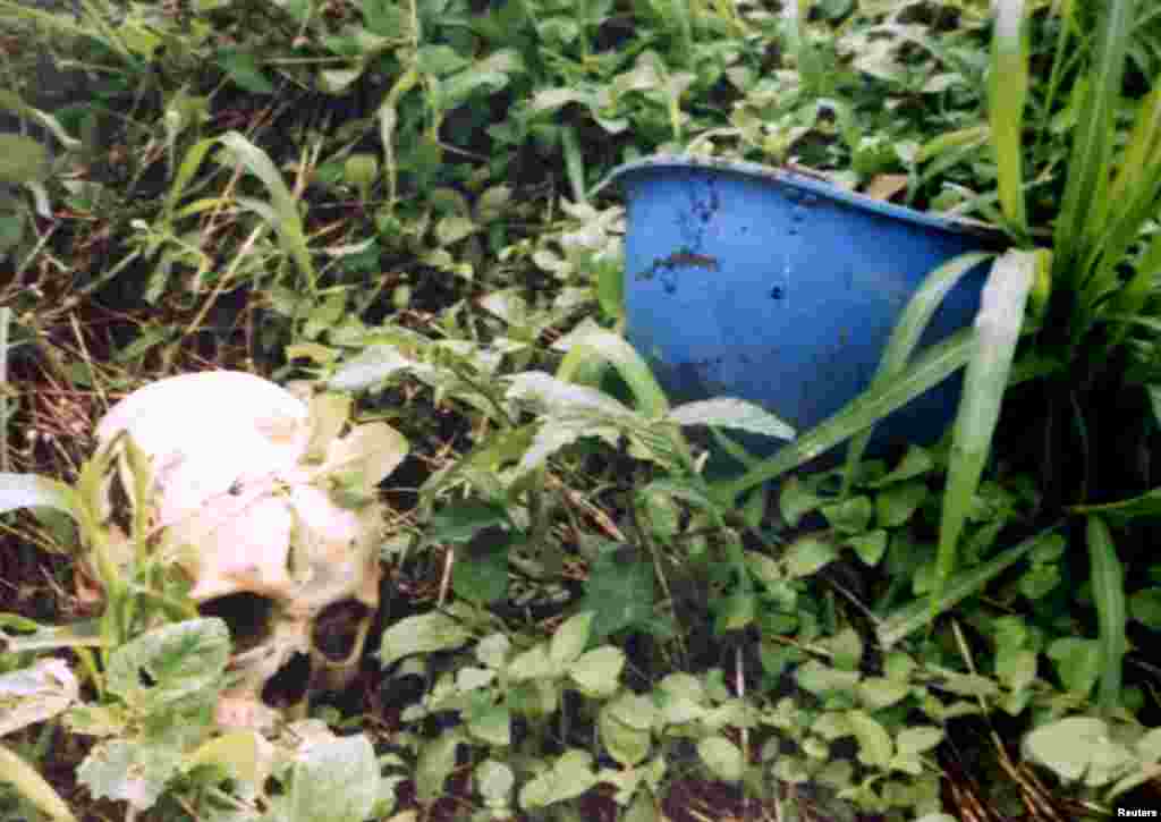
the human skull depth estimate - 42.0 in
the broad green leaf located at 980,400 depth estimate - 39.8 in
the surface at 206,492 depth estimate - 42.3 in
the surface at 666,260 depth estimate - 45.0 in
the surface at 925,498 depth estimate - 43.1 in
the surface at 973,450 depth estimate - 39.5 in
distance between the human skull located at 263,515 and the broad green leaf located at 980,400 - 15.6 in
